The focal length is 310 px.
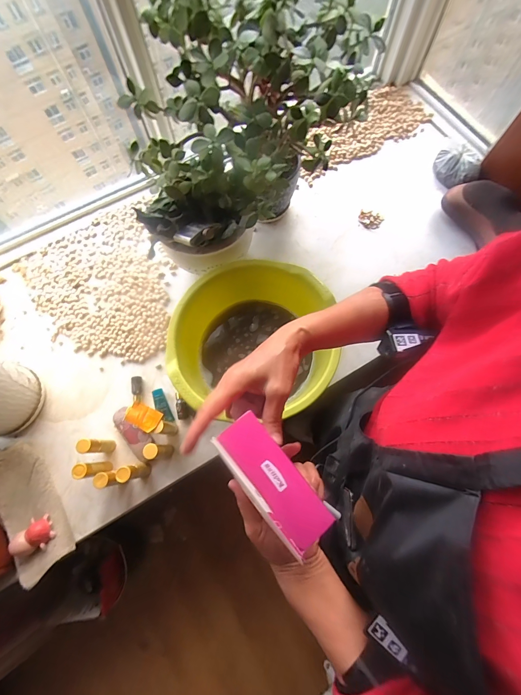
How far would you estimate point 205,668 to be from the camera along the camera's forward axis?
127.2 cm

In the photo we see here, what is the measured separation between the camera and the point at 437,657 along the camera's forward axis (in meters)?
0.23

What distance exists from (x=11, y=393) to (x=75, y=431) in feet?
0.59

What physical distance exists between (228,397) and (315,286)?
46.2 cm

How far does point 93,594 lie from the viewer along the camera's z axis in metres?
1.04

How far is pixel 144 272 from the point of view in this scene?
953 mm

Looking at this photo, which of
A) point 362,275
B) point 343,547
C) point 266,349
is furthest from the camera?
point 362,275

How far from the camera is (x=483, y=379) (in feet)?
0.79

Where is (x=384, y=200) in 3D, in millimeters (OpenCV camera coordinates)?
(406, -480, 1020)

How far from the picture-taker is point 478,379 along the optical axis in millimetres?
245

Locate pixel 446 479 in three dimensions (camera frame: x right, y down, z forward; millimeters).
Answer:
(141, 99, 236)

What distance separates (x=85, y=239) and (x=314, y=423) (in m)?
1.05

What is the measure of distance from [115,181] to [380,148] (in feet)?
3.08

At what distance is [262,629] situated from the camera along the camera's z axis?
1.28 m

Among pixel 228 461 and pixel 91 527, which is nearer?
pixel 228 461

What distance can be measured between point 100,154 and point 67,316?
53.0 cm

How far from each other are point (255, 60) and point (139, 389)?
0.72 metres

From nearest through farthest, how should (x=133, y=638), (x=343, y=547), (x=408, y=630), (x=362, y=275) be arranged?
(x=408, y=630)
(x=343, y=547)
(x=362, y=275)
(x=133, y=638)

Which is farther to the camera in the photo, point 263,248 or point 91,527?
point 263,248

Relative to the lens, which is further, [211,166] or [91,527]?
[91,527]

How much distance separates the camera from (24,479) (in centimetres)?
77.3

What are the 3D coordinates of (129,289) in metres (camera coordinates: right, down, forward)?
(-0.391, -0.172, 0.935)

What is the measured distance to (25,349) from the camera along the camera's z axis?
89.0cm
